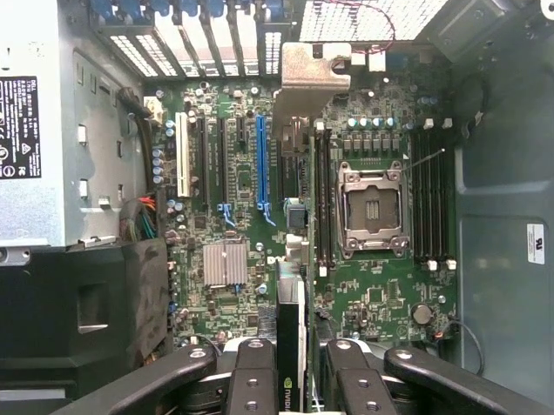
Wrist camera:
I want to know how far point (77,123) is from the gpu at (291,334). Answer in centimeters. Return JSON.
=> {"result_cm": 21.0}
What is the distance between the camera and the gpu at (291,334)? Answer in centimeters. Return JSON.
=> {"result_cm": 12.2}
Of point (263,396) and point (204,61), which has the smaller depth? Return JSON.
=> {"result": "point (263,396)"}
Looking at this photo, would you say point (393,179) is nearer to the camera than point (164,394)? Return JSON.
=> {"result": false}
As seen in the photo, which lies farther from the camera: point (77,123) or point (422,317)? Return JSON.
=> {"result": "point (422,317)"}
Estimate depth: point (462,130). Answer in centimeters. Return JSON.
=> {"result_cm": 35.3}
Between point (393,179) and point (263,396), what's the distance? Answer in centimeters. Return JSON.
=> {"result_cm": 32.0}
